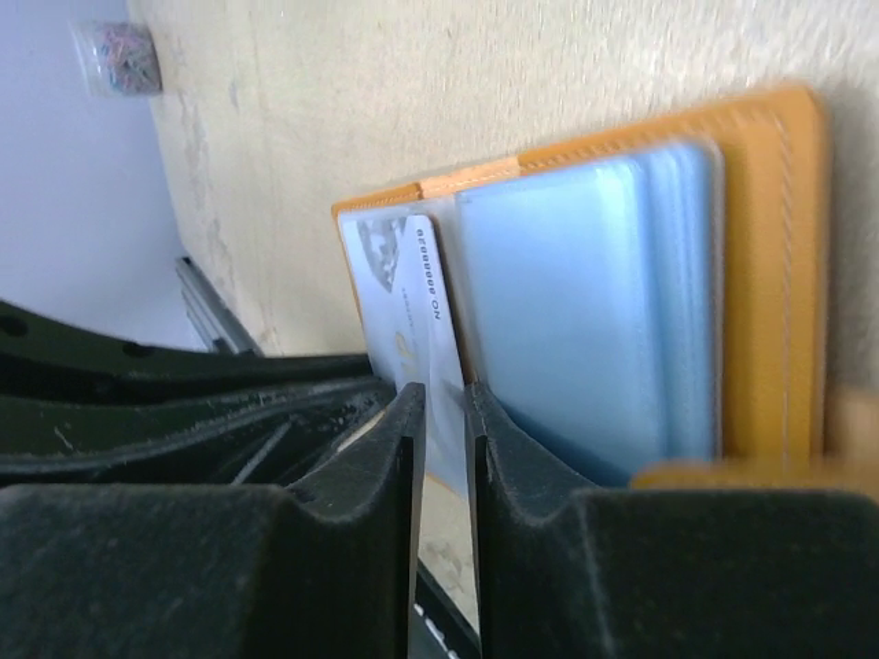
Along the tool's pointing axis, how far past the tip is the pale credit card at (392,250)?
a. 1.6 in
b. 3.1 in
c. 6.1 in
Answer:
a
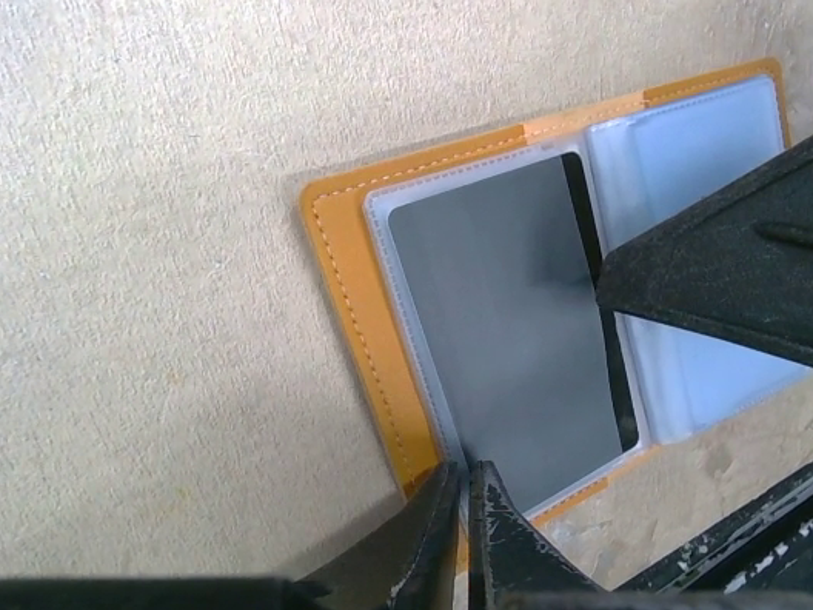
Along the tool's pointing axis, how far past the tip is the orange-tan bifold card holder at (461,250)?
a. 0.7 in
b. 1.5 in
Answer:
b
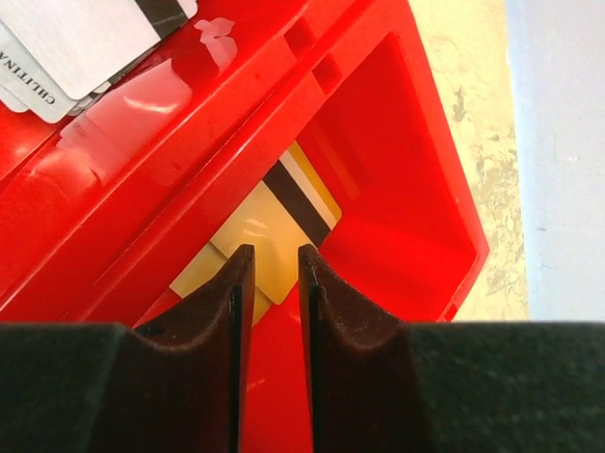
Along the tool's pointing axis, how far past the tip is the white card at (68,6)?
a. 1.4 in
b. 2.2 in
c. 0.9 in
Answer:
a
